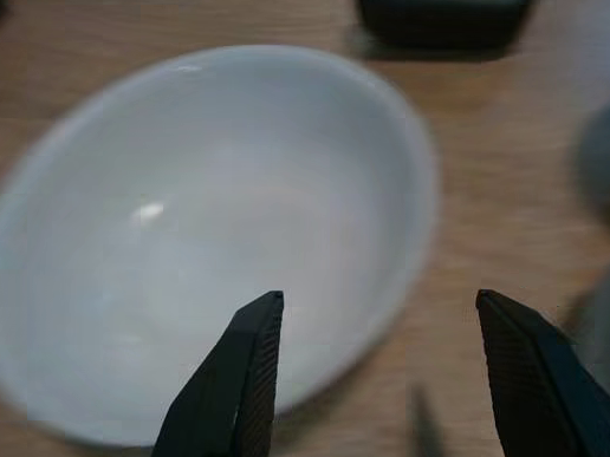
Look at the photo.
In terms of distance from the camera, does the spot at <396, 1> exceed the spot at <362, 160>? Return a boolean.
true
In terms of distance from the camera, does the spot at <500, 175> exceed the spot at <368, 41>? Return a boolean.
false
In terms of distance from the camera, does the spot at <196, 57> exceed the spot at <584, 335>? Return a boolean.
true
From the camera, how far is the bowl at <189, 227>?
approximately 21.0 cm
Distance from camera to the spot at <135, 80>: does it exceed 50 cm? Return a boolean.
false
